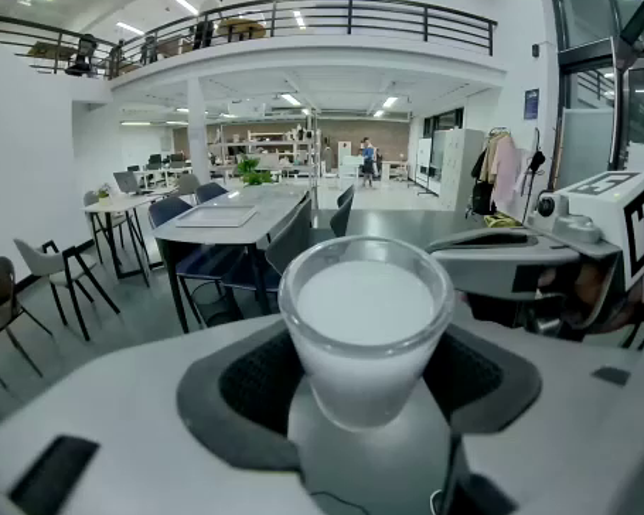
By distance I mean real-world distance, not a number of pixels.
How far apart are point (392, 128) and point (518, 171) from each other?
15.161 ft

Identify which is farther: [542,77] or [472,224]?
[472,224]

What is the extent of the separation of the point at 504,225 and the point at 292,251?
3.01 meters

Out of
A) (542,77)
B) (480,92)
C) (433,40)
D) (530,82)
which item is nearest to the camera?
(542,77)

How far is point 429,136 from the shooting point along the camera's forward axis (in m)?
5.14

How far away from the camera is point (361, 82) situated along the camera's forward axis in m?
3.68

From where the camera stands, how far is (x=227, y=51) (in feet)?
7.71

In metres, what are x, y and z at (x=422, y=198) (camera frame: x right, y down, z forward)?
(2.608, -1.484, 4.995)

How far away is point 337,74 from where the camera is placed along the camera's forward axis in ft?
10.84

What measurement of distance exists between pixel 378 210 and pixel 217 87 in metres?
4.77

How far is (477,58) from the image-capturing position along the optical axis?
1.85 meters

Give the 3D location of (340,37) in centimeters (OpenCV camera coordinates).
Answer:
(12.2, -314.9, 208.7)

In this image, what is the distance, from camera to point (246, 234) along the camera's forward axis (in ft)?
3.15

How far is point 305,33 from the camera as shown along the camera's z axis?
232.1cm

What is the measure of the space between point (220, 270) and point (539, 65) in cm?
433.1

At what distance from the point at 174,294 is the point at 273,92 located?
5.45 m

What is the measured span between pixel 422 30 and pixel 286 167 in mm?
3342

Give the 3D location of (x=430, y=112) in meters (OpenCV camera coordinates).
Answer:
(3.034, -4.090, 4.631)

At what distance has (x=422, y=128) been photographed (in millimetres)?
5160

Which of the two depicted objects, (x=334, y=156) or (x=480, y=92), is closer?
(x=480, y=92)

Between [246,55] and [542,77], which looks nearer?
[542,77]

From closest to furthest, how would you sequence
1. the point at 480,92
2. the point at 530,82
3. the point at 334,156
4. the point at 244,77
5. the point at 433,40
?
the point at 530,82
the point at 433,40
the point at 480,92
the point at 244,77
the point at 334,156

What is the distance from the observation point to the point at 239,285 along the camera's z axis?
1208mm
